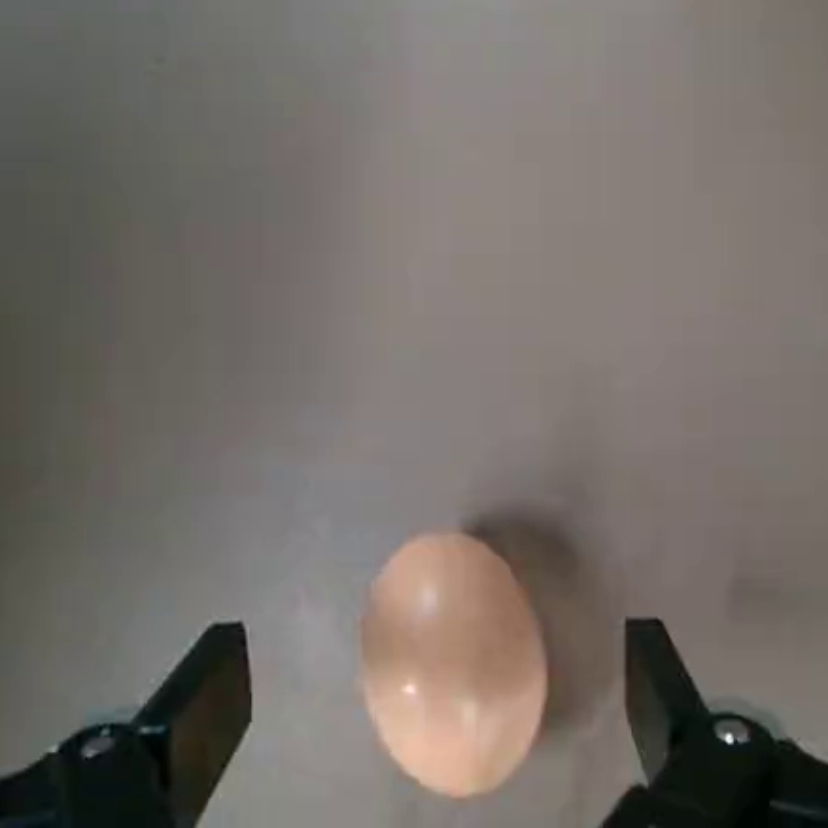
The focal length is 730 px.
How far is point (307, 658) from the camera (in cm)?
20.6
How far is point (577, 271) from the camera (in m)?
0.196
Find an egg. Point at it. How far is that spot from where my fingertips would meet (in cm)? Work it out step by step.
Where the fingertips would meet: at (442, 634), depth ~ 15.6 cm
Egg: at (452, 639), depth ~ 15.6 cm
Ahead = object depth - fingertip depth = 15.6 - 15.6 = 0.0 cm
Right of the fingertips ~ 0.2 cm
Down from the fingertips ~ 0.1 cm
Total distance = sqrt(ahead**2 + right**2 + down**2) = sqrt(0.0**2 + 0.2**2 + 0.1**2) = 0.2 cm
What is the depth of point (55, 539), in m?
0.233
